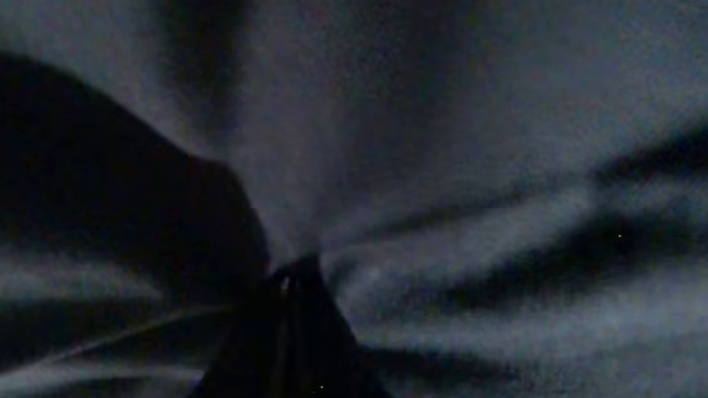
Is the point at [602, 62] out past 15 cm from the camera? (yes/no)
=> no
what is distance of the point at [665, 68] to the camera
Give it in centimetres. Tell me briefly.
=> Looks like 8.7 cm.
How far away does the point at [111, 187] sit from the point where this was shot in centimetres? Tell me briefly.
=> Around 9.4 cm.
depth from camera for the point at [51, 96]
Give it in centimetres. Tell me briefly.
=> About 8.6 cm from the camera.
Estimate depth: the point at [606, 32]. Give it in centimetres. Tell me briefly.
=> Roughly 8.2 cm.
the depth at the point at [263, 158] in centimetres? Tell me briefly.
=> 9.3 cm.
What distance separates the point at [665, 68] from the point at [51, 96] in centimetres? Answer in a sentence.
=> That's roughly 9.7 cm.
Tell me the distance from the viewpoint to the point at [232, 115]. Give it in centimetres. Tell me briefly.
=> Close to 8.9 cm.
